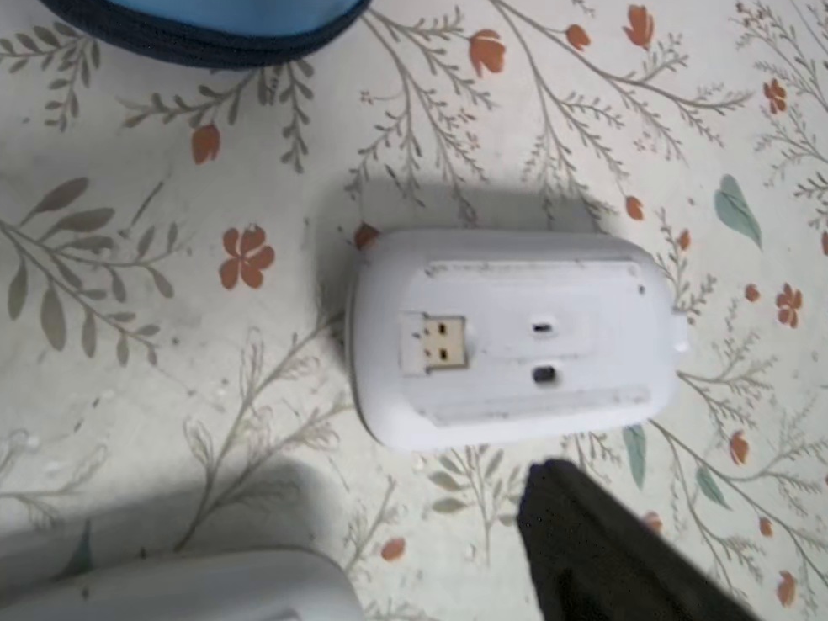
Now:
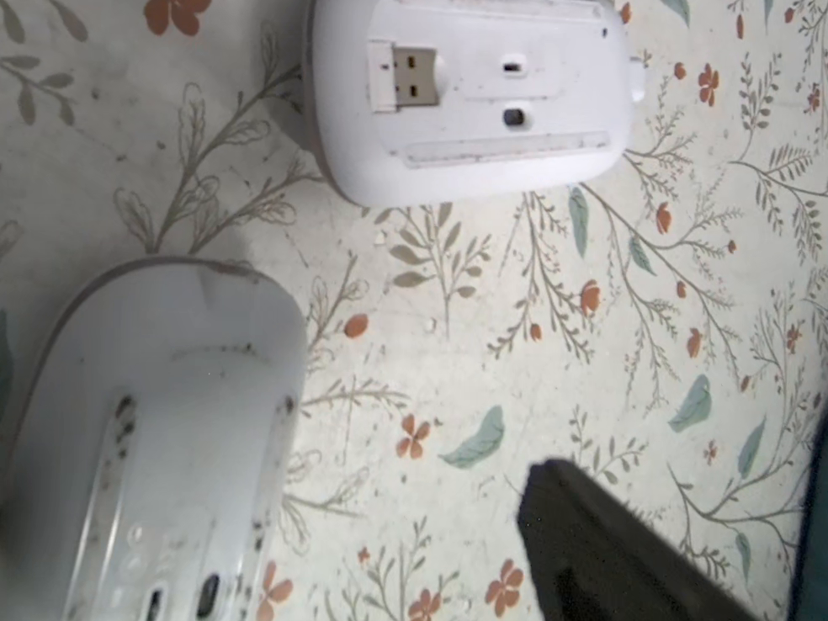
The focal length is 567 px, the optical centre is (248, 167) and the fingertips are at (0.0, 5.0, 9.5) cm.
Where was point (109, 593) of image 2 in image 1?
out of view
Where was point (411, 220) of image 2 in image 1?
[451, 449]
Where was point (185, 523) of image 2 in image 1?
out of view
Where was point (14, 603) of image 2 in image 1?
out of view
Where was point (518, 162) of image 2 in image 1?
[548, 418]
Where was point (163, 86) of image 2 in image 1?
[230, 331]
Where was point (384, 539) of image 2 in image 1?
out of view
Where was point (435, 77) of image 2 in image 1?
[464, 342]
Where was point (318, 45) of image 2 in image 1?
[358, 311]
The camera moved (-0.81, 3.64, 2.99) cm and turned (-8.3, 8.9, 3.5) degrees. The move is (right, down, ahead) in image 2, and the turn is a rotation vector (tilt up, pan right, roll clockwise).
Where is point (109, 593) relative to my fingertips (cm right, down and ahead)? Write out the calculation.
Match in image 1: out of view, so can't triangulate
Depth ~ 9.0 cm
Right of the camera ~ -2.2 cm
Down from the camera ~ 6.3 cm
Offset = (right, down, depth) - fingertips = (-2.2, 6.3, 9.0) - (0.0, 5.0, 9.5) = (-2.2, 1.3, -0.5) cm
Between the fingers? maybe
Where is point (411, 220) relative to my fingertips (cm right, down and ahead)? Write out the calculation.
Match in image 1: (451, 449)
Lens distortion: small, but non-square pixels can throw off triangulation
Depth ~ 15.9 cm
Right of the camera = (x - centre x) * depth / focal length = (411 - 248) * 15.9 / 567 = 4.6 cm
Down from the camera = (y - centre y) * depth / focal length = (220 - 167) * 15.9 / 567 = 1.5 cm
Offset = (right, down, depth) - fingertips = (4.6, 1.5, 15.9) - (0.0, 5.0, 9.5) = (4.6, -3.5, 6.4) cm
Between the fingers? no
